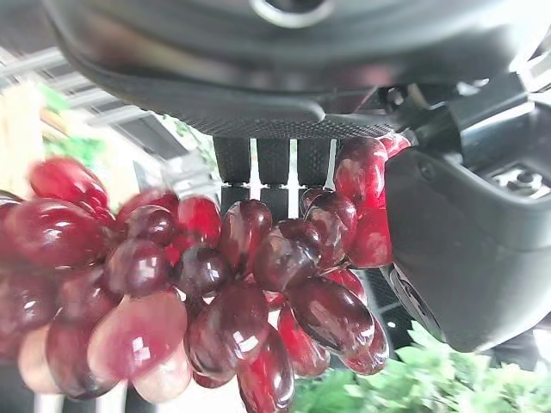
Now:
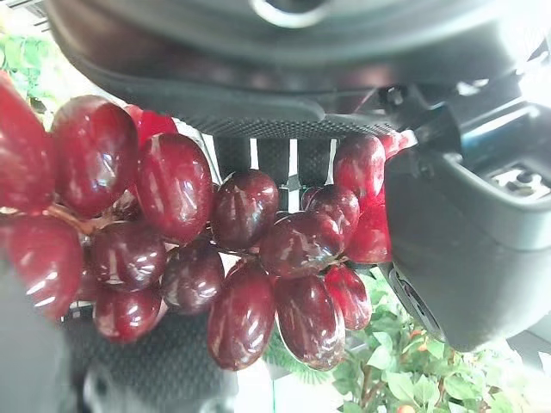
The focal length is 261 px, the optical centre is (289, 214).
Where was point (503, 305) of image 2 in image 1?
on the gripper
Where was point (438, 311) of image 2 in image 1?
on the gripper
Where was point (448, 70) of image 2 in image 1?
on the gripper
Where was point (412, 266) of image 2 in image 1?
on the gripper
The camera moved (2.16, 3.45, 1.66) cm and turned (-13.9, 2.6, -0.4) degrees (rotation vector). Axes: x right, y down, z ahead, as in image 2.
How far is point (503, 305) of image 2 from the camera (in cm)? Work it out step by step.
Same point in image 1: it moves with the camera, so can't triangulate
Depth ≈ 5.9 cm
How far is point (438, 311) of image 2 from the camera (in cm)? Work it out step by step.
Same point in image 1: it moves with the camera, so can't triangulate
Depth ≈ 7.6 cm
